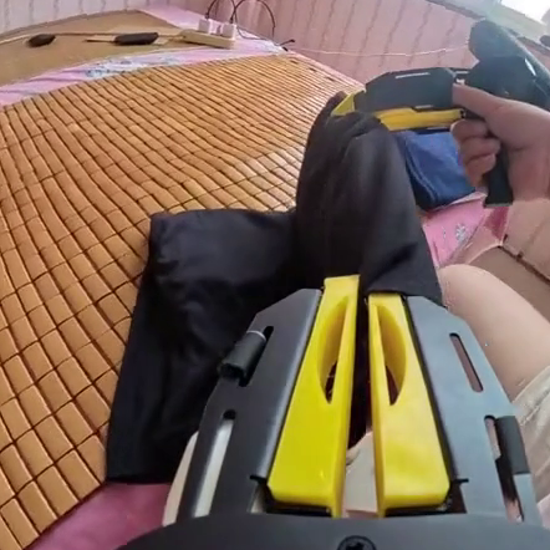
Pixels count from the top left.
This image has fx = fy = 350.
The distance between the camera and point column 428, row 32 comes out to 1.265 meters.
The estimated depth of point column 233, row 105 from the camera is 0.779 meters.
For point column 296, row 436 versus point column 156, row 195, the deeper object is point column 156, row 195.
The camera is separated from point column 467, row 136 by 0.239 meters.
The estimated distance from point column 233, row 105 to point column 156, row 195 is 0.390 meters.
From the viewpoint of this photo, point column 243, row 485 is 0.063 meters away.
The distance between the camera and point column 545, row 255 comes out to 1.329 meters.
